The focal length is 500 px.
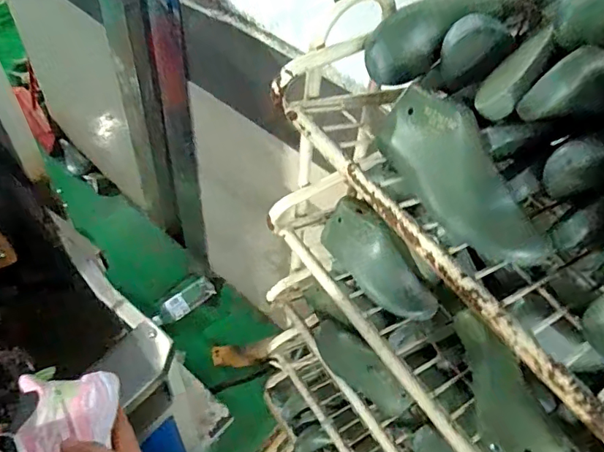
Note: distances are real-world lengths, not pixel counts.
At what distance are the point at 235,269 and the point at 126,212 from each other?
0.47 metres

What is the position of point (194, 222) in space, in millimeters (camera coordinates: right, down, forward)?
(-386, -13, 1780)

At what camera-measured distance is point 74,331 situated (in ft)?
3.33

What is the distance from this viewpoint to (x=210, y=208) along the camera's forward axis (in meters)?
1.70

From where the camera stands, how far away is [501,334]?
38.3 centimetres

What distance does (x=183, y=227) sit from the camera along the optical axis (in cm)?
180.5

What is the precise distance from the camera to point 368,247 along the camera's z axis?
63.2cm

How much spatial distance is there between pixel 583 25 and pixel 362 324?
15.08 inches

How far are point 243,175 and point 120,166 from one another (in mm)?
595

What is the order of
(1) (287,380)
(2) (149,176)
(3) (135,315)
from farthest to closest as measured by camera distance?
(2) (149,176)
(1) (287,380)
(3) (135,315)

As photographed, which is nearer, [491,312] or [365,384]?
[491,312]

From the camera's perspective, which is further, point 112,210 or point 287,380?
point 112,210

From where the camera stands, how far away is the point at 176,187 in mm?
1741

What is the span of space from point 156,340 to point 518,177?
1.738ft

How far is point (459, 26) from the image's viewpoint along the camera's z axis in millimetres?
472

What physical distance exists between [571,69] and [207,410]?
1151mm

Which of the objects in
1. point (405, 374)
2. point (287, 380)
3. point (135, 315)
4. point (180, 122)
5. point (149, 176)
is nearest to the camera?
point (405, 374)

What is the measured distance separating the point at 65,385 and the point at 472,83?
51.6cm

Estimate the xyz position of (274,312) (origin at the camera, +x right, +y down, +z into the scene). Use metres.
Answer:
(-0.094, 0.292, 1.696)

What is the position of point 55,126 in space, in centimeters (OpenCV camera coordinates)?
(-104.4, -42.1, 209.5)

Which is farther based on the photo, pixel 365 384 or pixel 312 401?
pixel 312 401

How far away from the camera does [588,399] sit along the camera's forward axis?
34.8cm

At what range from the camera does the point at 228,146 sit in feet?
4.84
